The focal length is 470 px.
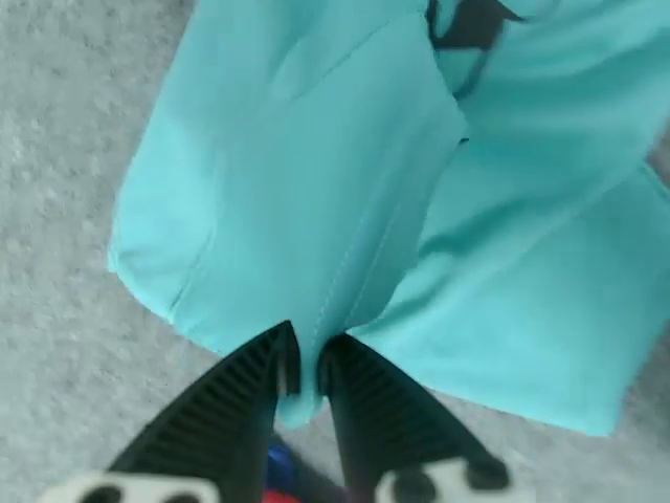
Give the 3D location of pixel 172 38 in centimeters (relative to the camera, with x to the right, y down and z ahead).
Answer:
(-7.5, -9.9, 21.9)

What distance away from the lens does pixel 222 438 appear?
0.087 metres

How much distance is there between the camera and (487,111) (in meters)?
0.188

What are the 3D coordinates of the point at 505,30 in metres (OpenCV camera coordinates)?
(0.065, -0.083, 0.179)

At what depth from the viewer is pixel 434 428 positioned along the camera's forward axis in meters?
0.088

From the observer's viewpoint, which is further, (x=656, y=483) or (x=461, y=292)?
(x=656, y=483)

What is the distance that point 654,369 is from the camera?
0.220m

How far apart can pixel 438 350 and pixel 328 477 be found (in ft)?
0.374

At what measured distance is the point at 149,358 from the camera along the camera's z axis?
0.886 ft

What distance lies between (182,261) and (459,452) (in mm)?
162

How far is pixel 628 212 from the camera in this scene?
18.8cm

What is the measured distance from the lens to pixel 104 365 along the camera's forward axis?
0.278 metres

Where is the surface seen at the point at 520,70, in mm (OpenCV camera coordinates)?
(72, -70, 183)

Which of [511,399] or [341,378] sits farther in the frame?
[511,399]

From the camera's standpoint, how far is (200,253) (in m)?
0.209

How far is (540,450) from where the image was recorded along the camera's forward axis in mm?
241

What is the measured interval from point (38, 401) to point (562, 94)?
13.10 inches

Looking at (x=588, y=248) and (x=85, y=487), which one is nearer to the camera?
(x=85, y=487)

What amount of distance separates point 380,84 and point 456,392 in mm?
139

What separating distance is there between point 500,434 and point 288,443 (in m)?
0.115

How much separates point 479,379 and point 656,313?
0.077 meters

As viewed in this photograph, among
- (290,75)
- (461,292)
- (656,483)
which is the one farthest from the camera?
(656,483)

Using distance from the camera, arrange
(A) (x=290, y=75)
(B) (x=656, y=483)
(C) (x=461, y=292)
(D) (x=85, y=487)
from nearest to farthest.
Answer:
(D) (x=85, y=487)
(A) (x=290, y=75)
(C) (x=461, y=292)
(B) (x=656, y=483)
